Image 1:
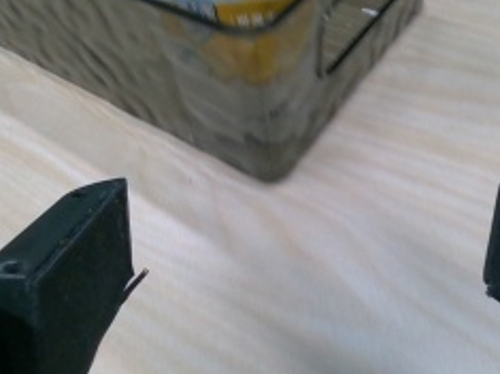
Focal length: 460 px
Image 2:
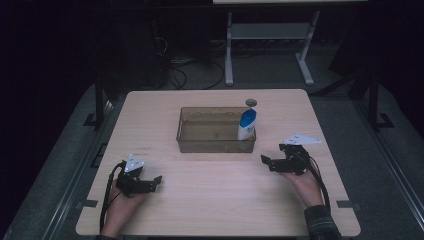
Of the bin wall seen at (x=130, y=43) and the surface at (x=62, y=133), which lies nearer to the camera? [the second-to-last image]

The bin wall seen at (x=130, y=43) is closer to the camera.

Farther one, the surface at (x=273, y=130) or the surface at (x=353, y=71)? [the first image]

The surface at (x=353, y=71) is farther.

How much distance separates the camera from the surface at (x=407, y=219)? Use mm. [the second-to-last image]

176 mm from the camera.

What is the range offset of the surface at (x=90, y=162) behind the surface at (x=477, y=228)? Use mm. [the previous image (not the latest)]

It's 42 mm deeper.

